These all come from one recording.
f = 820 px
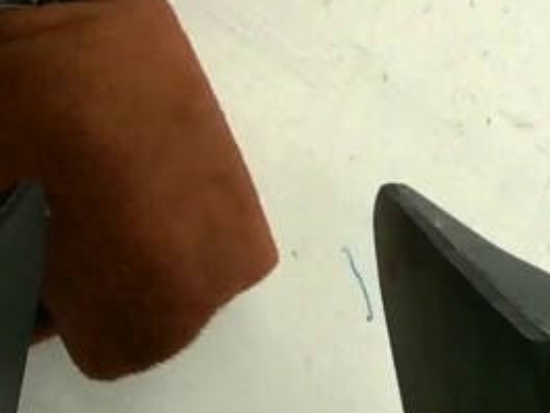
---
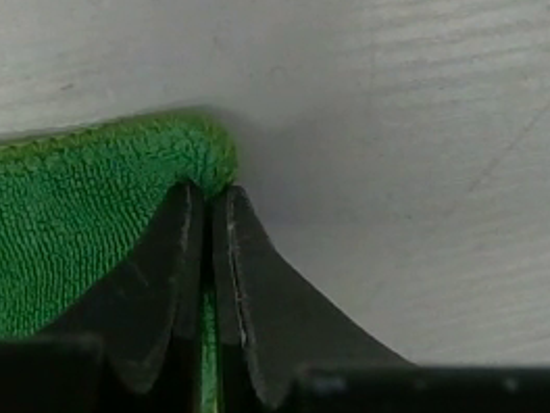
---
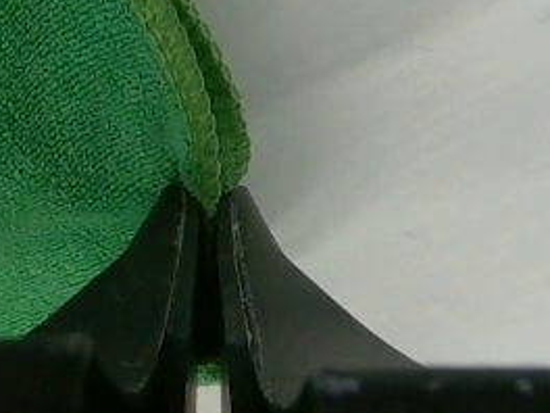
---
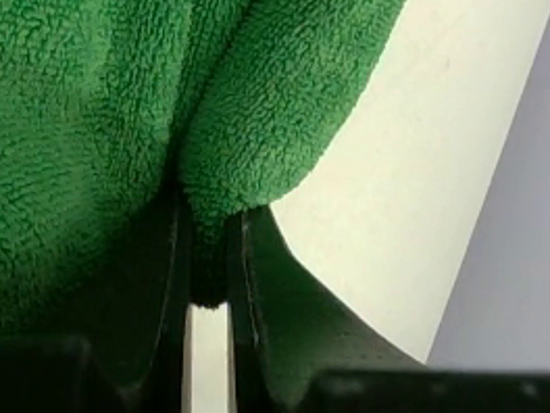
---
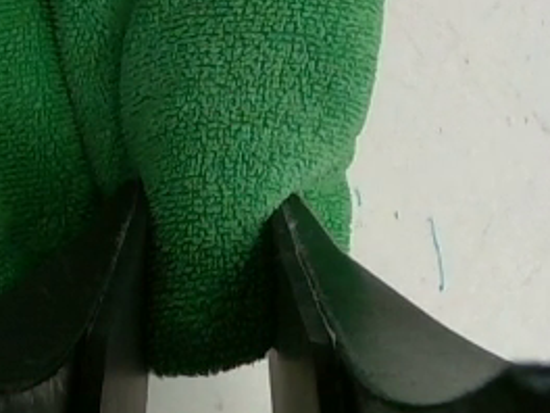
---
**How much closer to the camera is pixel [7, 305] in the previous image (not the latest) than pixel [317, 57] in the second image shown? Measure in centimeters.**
3.0 cm

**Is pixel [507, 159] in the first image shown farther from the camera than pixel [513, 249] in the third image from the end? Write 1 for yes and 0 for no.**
1

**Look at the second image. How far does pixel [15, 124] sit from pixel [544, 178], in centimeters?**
9.6 cm

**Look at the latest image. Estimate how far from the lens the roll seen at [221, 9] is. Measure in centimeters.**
13.2 cm

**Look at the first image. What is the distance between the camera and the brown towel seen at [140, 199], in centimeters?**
16.2 cm

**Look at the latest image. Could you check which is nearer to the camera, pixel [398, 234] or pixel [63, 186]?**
pixel [63, 186]

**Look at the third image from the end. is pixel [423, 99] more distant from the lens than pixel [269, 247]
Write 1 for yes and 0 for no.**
1

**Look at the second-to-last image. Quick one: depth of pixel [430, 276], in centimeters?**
50.7 cm

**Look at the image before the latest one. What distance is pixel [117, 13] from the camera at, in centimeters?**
11.9 cm

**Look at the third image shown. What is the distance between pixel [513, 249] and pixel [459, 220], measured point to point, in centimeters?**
1.9 cm

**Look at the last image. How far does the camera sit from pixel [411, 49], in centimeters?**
25.5 cm

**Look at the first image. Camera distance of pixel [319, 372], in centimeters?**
25.3 cm

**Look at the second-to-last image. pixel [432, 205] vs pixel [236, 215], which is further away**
pixel [432, 205]

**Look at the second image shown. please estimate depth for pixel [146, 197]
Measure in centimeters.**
15.0 cm

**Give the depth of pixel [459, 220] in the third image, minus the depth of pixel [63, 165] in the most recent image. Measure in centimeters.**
4.6 cm

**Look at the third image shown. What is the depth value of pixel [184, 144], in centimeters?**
14.8 cm

